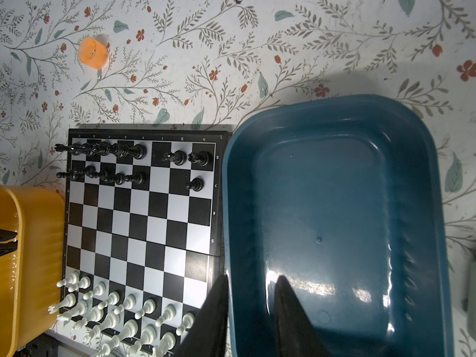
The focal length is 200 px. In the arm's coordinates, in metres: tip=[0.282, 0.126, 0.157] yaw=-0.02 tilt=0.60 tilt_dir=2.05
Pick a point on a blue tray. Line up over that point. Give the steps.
Blue tray: at (333, 219)
Going straight down, the gripper lands at: (289, 225)
Offset right in the image ≈ 0.047 m
Offset up in the image ≈ 0.009 m
Image right, in the arm's axes = (cos(yaw), sin(yaw)) = (cos(-0.02), sin(-0.02)) = (1.000, -0.020)
Image up, in the arm's axes = (-sin(yaw), cos(yaw)) = (0.020, 1.000)
Move = offset right · image right + offset up · image up = 0.047 · (1.000, -0.020) + 0.009 · (0.020, 1.000) = (0.047, 0.008) m
New position = tip + move = (0.282, 0.126) + (0.047, 0.008) = (0.329, 0.134) m
Length of the move = √(0.047² + 0.008²) = 0.048 m
Lined up before moving (within 0.02 m)? 0.048 ≥ 0.02, so no
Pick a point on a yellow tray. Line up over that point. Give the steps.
Yellow tray: at (31, 216)
Going straight down, the gripper lands at: (289, 225)
Offset right in the image ≈ -0.366 m
Offset up in the image ≈ 0.000 m
Image right, in the arm's axes = (cos(yaw), sin(yaw)) = (cos(-0.02), sin(-0.02)) = (1.000, -0.020)
Image up, in the arm's axes = (-sin(yaw), cos(yaw)) = (0.020, 1.000)
Move = offset right · image right + offset up · image up = -0.366 · (1.000, -0.020) + 0.000 · (0.020, 1.000) = (-0.366, 0.007) m
New position = tip + move = (0.282, 0.126) + (-0.366, 0.007) = (-0.084, 0.133) m
Length of the move = √((-0.366)² + 0.007²) = 0.366 m
Lined up before moving (within 0.02 m)? 0.366 ≥ 0.02, so no
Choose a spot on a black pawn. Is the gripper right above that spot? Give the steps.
Black pawn: at (194, 185)
Going straight down, the gripper lands at: (289, 225)
Offset right in the image ≈ -0.107 m
Offset up in the image ≈ 0.043 m
Image right, in the arm's axes = (cos(yaw), sin(yaw)) = (cos(-0.02), sin(-0.02)) = (1.000, -0.020)
Image up, in the arm's axes = (-sin(yaw), cos(yaw)) = (0.020, 1.000)
Move = offset right · image right + offset up · image up = -0.107 · (1.000, -0.020) + 0.043 · (0.020, 1.000) = (-0.106, 0.045) m
New position = tip + move = (0.282, 0.126) + (-0.106, 0.045) = (0.176, 0.171) m
Length of the move = √((-0.106)² + 0.045²) = 0.115 m
Lined up (within 0.02 m)? 0.115 ≥ 0.02, so no
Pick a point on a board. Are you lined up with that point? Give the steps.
Board: at (144, 233)
Going straight down, the gripper lands at: (289, 225)
Offset right in the image ≈ -0.195 m
Offset up in the image ≈ -0.019 m
Image right, in the arm's axes = (cos(yaw), sin(yaw)) = (cos(-0.02), sin(-0.02)) = (1.000, -0.020)
Image up, in the arm's axes = (-sin(yaw), cos(yaw)) = (0.020, 1.000)
Move = offset right · image right + offset up · image up = -0.195 · (1.000, -0.020) + (-0.019) · (0.020, 1.000) = (-0.195, -0.015) m
New position = tip + move = (0.282, 0.126) + (-0.195, -0.015) = (0.087, 0.111) m
Length of the move = √((-0.195)² + (-0.015)²) = 0.196 m
Lined up (within 0.02 m)? 0.196 ≥ 0.02, so no
